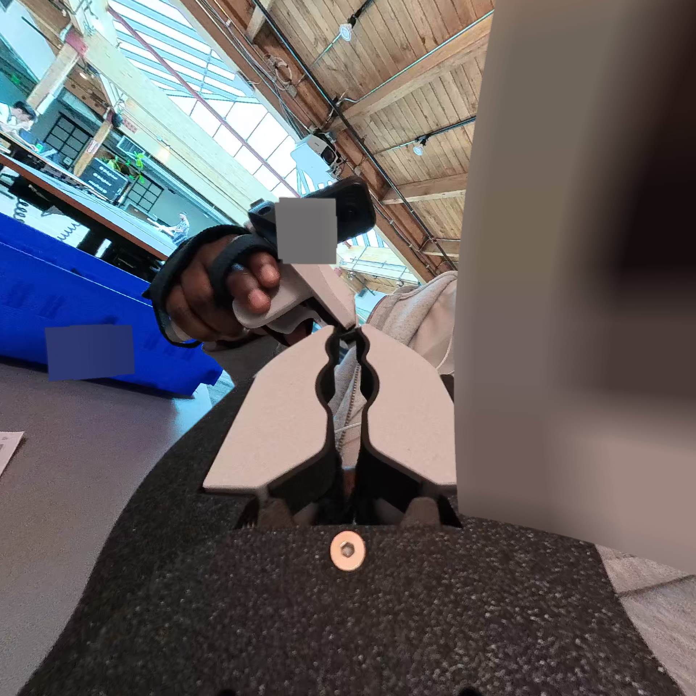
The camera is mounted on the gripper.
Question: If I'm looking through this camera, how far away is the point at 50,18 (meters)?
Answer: 4.26 m

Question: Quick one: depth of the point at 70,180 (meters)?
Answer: 4.02 m

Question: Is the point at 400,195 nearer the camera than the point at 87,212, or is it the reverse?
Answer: the point at 87,212

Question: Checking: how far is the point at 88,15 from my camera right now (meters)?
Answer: 4.19 m

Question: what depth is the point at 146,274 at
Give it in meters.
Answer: 1.80 m

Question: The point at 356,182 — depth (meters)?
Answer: 0.23 m

